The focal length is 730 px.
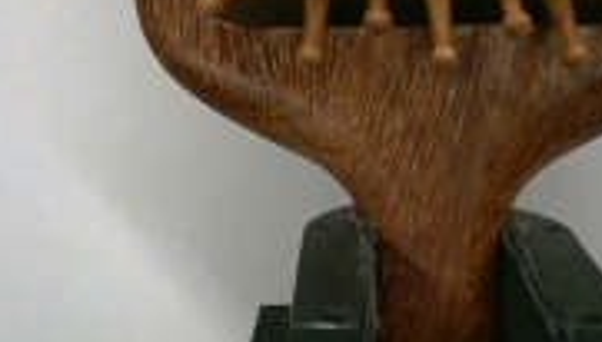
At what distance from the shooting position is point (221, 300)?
0.514 feet

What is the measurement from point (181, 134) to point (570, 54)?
114mm

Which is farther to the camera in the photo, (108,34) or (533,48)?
(108,34)

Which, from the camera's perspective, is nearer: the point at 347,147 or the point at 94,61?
the point at 347,147

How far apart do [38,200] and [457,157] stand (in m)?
0.12

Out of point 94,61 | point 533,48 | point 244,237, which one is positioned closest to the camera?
point 533,48

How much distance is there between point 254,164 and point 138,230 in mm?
30

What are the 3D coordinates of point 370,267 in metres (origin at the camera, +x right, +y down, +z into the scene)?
(0.008, 0.011, 0.082)

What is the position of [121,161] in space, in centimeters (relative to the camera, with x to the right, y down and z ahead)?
(-4.2, -0.2, 17.5)

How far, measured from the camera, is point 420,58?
85 mm

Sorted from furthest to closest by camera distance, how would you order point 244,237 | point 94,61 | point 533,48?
point 94,61 → point 244,237 → point 533,48

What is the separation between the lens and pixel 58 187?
173 mm

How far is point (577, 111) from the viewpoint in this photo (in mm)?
84

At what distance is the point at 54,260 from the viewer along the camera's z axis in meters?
0.17

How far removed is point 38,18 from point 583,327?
0.17m

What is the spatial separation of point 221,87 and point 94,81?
10.7 cm

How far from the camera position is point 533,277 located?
0.255 feet

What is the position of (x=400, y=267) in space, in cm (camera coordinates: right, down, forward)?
(1.2, 1.1, 8.5)

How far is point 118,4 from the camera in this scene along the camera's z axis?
0.642ft

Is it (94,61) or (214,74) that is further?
(94,61)

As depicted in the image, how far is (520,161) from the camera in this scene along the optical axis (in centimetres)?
8.5

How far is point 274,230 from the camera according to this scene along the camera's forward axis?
163mm

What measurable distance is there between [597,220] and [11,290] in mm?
131
